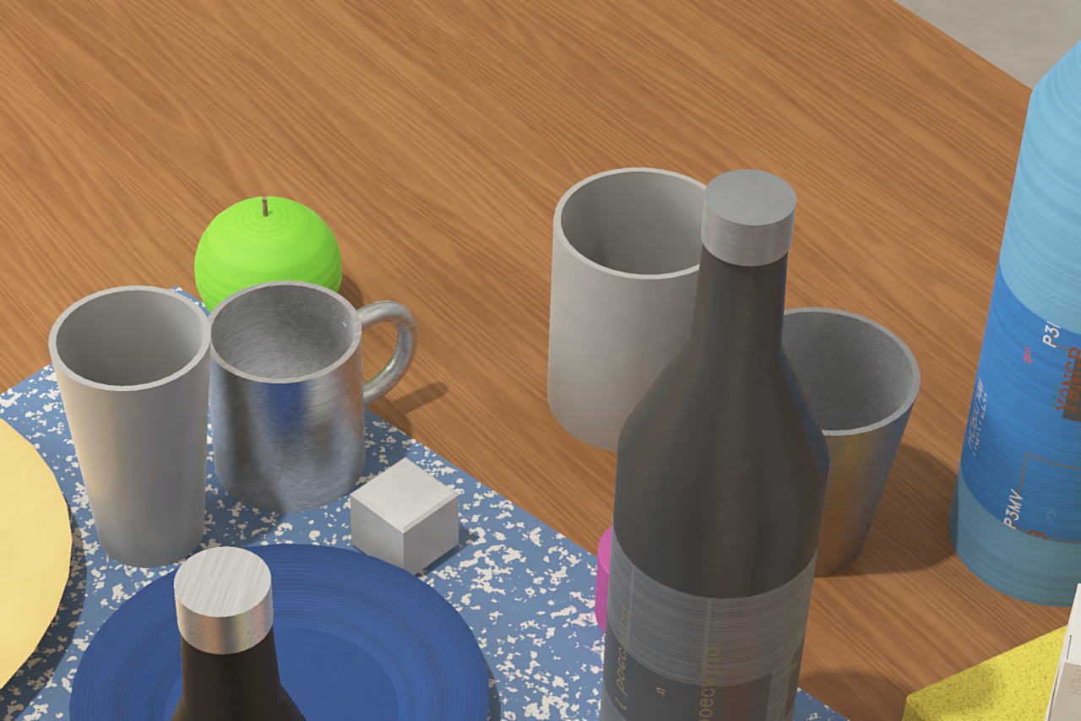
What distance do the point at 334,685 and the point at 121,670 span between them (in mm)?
88

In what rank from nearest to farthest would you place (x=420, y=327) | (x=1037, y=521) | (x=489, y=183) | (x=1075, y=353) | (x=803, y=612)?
1. (x=803, y=612)
2. (x=1075, y=353)
3. (x=1037, y=521)
4. (x=420, y=327)
5. (x=489, y=183)

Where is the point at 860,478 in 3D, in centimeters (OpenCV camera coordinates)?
(13.6, 5.0, 104.5)

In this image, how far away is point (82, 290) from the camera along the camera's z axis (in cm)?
122.7

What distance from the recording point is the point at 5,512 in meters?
1.090

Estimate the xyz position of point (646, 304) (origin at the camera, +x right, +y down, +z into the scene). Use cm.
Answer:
(4.7, -2.5, 108.9)

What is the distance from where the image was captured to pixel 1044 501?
3.428 ft

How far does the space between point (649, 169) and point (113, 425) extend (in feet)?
0.925

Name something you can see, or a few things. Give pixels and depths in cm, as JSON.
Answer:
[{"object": "bottle", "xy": [719, 491], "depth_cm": 84.9}, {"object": "block", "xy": [404, 517], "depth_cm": 106.6}]

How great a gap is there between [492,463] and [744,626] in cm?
27.6

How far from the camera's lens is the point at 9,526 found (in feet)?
3.557

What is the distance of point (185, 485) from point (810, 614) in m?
0.277

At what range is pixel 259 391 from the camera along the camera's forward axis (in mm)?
1066

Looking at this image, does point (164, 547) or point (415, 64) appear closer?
point (164, 547)

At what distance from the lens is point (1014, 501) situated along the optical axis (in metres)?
1.054

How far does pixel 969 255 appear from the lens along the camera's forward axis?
4.158 feet

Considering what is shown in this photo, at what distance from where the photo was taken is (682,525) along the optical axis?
2.811 feet
